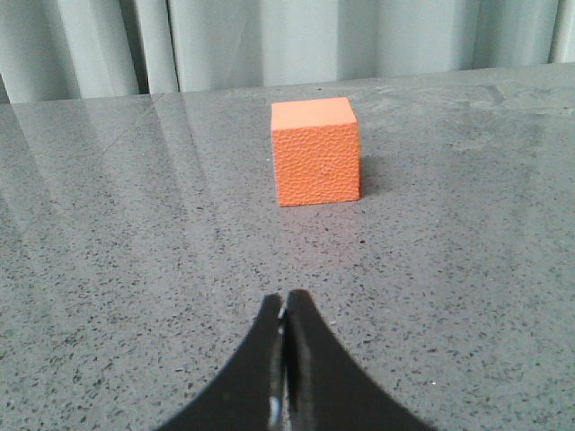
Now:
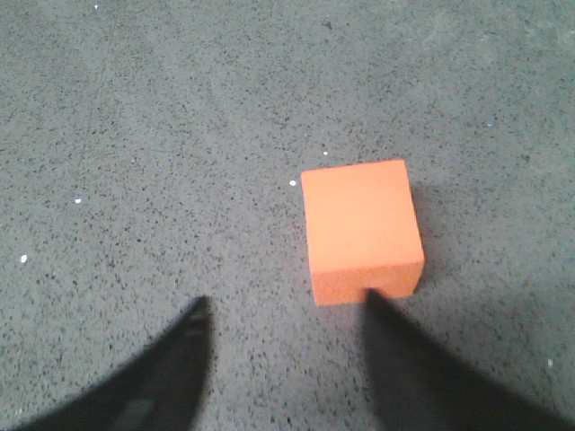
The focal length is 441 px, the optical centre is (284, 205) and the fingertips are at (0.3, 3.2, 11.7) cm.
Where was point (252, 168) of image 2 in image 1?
[237, 155]
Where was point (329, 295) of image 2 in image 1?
[288, 183]
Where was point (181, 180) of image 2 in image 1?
[179, 161]
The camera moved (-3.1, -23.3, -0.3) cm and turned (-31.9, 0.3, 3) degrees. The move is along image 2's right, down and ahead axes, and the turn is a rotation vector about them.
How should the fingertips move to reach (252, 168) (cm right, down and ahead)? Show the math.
In image 1: (237, 155)
Lens distortion: small
Corrected for the turn = (237, 155) rotated by (31.9, -0.3, -3) degrees = (211, -140)
Disparity in y = -140 - 168 = -308 px
Pixels from centre = -140 - 205 = -345 px
Depth = (focal length · move down - pixels from centre · move ahead) / disparity = (441 · (-23.3) - (-345) · (-0.3)) / (-308) = (-10275.3 - 103.5) / (-308) = -10378.8 / (-308) = 33.7 cm
Right of the camera = (x - centre x) · depth / focal length = (252 - 284) · 33.7 / 441 = -2.4 cm
Down from the camera = (y - centre y) · depth / focal length = (168 - 205) · 33.7 / 441 = -2.8 cm
From the fingertips = (right, down, depth) - fingertips = (-2.4, -2.8, 33.7) - (0.3, 3.2, 11.7) = (-2.7, -6.0, 22.0) cm
Between the fingers? no
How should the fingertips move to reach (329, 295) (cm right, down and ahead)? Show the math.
In image 1: (288, 183)
Lens distortion: small
Corrected for the turn = (288, 183) rotated by (31.9, -0.3, -3) degrees = (277, -101)
Disparity in y = -101 - 295 = -396 px
Pixels from centre = -101 - 205 = -306 px
Depth = (focal length · move down - pixels from centre · move ahead) / disparity = (441 · (-23.3) - (-306) · (-0.3)) / (-396) = (-10275.3 - 91.8) / (-396) = -10367.1 / (-396) = 26.2 cm
Right of the camera = (x - centre x) · depth / focal length = (329 - 284) · 26.2 / 441 = 2.7 cm
Down from the camera = (y - centre y) · depth / focal length = (295 - 205) · 26.2 / 441 = 5.3 cm
From the fingertips = (right, down, depth) - fingertips = (2.7, 5.3, 26.2) - (0.3, 3.2, 11.7) = (2.4, 2.1, 14.5) cm
Between the fingers? no
